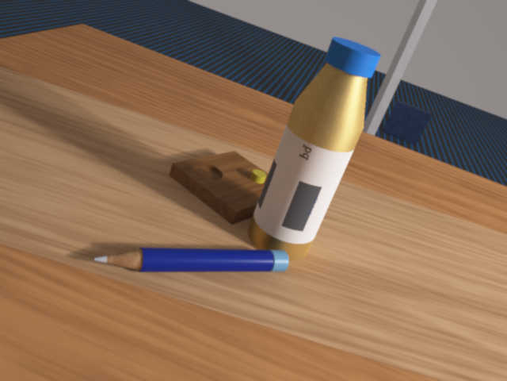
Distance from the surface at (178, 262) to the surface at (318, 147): 10.6 cm
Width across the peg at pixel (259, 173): 1.2 cm
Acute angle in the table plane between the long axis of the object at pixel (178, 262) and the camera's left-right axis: 21 deg
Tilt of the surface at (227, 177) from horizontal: 0 deg
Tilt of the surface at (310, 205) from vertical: 0 deg
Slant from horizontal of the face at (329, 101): 71 deg
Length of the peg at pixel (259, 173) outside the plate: 0.6 cm
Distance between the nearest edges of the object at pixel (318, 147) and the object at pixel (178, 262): 0.4 cm
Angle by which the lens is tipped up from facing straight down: 63 deg
